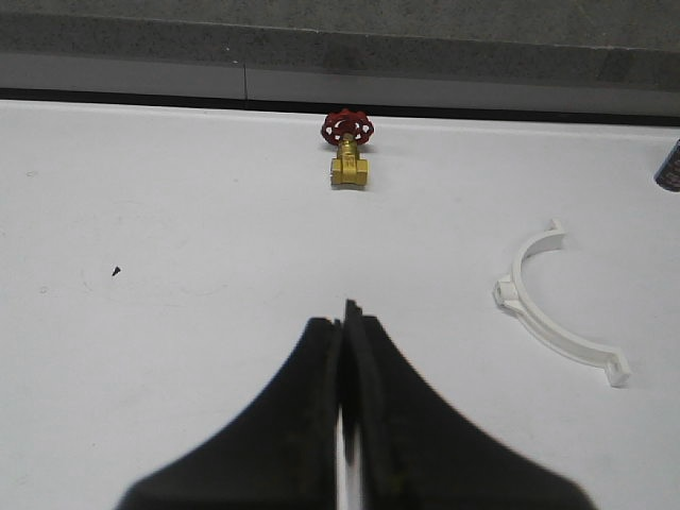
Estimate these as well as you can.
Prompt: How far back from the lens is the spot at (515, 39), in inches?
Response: It's about 20.4 in away.

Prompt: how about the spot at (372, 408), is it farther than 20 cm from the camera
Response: No

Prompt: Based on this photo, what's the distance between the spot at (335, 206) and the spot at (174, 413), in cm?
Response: Roughly 22.5 cm.

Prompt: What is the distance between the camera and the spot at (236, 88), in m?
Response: About 0.560 m from the camera.

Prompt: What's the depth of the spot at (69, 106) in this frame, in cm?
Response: The camera is 55.2 cm from the spot at (69, 106).

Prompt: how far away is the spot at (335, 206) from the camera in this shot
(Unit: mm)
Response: 480 mm.

